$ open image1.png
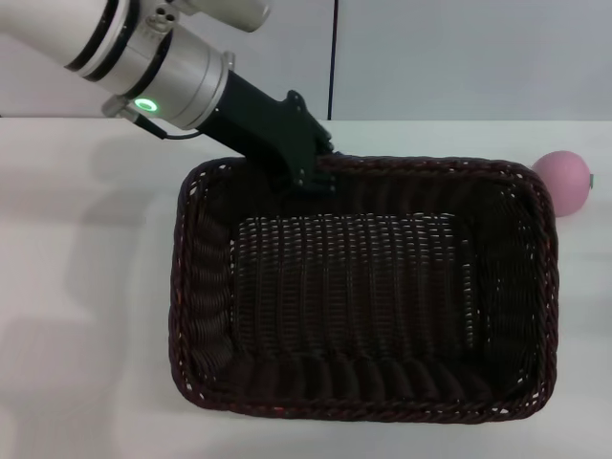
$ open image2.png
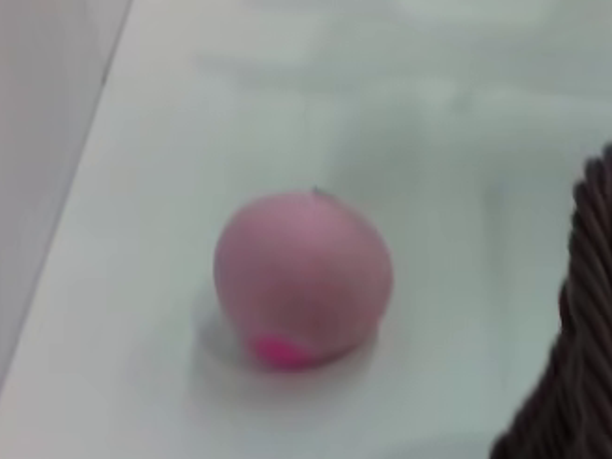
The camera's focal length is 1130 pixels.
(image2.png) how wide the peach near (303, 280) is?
7.4 centimetres
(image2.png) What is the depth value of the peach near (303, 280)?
45.7 centimetres
